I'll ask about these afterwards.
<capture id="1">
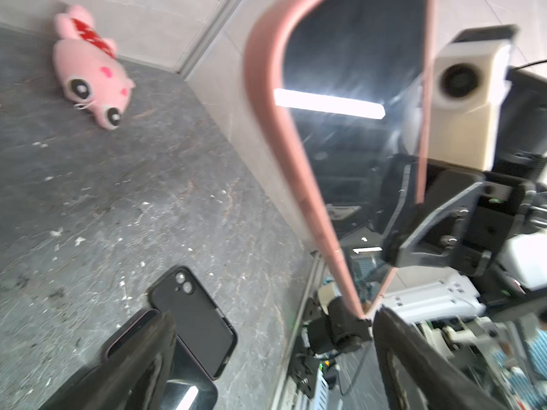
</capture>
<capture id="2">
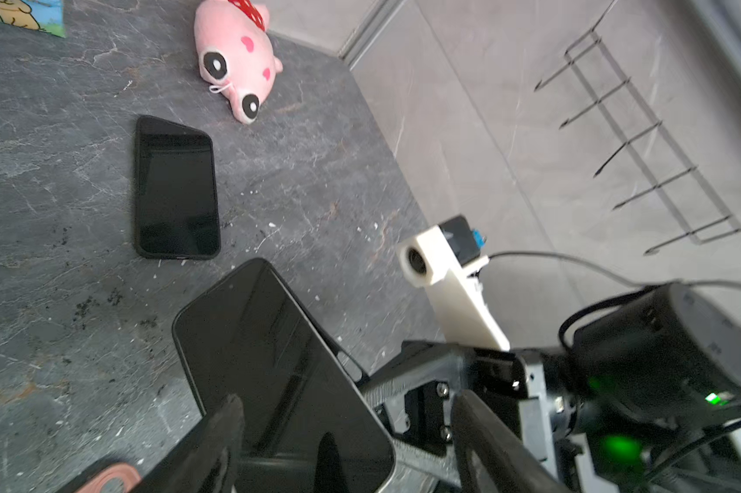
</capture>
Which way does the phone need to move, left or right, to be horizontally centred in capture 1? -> Right.
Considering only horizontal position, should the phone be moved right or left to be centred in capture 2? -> Right.
